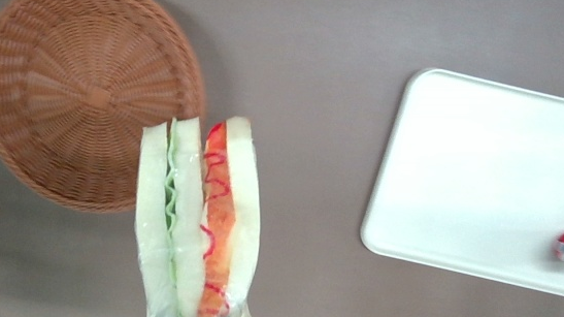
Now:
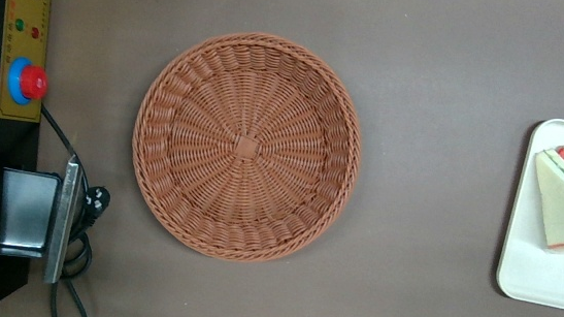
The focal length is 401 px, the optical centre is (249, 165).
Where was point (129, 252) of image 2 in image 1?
[4, 197]
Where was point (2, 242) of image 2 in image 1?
out of view
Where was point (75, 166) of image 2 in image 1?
out of view
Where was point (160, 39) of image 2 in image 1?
out of view
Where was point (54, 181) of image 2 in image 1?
out of view
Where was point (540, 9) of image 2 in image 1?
out of view
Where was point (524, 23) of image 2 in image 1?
out of view
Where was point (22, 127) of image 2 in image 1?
out of view
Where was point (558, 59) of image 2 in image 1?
out of view
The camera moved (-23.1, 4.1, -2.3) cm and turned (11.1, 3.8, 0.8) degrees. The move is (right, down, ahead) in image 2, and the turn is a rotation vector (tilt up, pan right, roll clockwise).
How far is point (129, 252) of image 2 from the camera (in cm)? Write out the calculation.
Match in image 1: (4, 197)
Lens distortion: small
Without the rotation = (4, 197) rotated by (-11.1, -3.8, -0.8) degrees = (-43, 285)
Shift in x = -43 - 129 = -172 px
Pixels from centre = -43 - 249 = -292 px
Depth = (focal length * move right - pixels from centre * move ahead) / shift = (401 * (-23.1) - (-292) * (-2.3)) / (-172) = (-9263.1 - 671.6) / (-172) = -9934.7 / (-172) = 57.8 cm
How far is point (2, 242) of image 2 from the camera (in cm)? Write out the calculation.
Match in image 1: out of view, so can't triangulate
Depth ~ 48.6 cm
